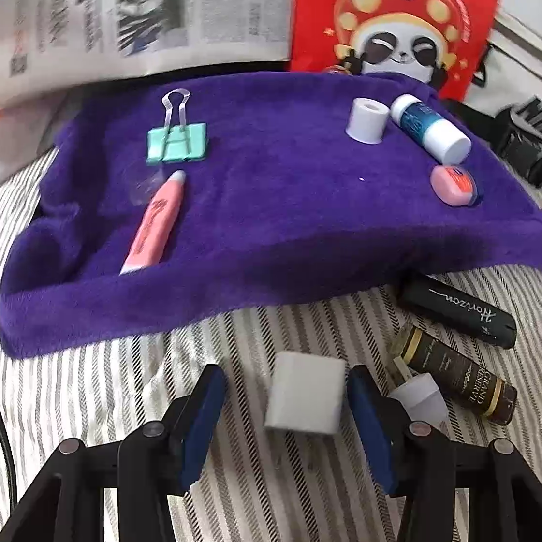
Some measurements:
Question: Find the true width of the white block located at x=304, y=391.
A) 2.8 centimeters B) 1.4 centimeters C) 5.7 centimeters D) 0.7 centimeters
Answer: A

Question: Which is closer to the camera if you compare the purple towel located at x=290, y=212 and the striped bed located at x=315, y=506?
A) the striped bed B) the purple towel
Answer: A

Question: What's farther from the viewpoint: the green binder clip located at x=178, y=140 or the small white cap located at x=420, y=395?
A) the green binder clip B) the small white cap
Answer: A

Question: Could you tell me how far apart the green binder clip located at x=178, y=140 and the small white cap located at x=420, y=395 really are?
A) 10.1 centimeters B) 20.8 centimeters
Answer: B

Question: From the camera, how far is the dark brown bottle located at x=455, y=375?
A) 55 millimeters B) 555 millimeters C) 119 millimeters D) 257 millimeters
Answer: C

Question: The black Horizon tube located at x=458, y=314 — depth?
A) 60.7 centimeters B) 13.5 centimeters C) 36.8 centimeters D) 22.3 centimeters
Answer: B

